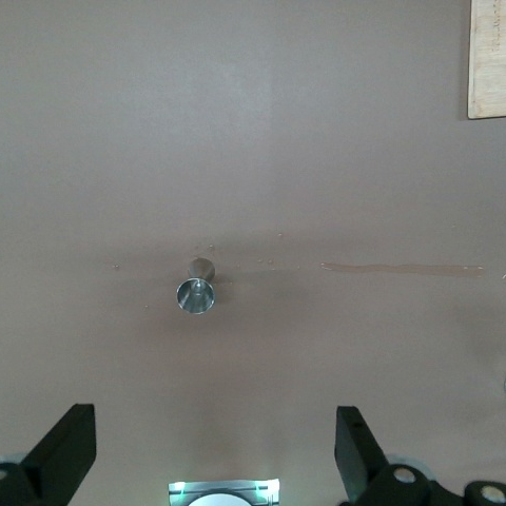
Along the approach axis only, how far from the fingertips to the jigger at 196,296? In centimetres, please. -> 38.0 centimetres along the approach axis.
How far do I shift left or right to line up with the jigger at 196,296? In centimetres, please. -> 5.4 centimetres to the left or so.
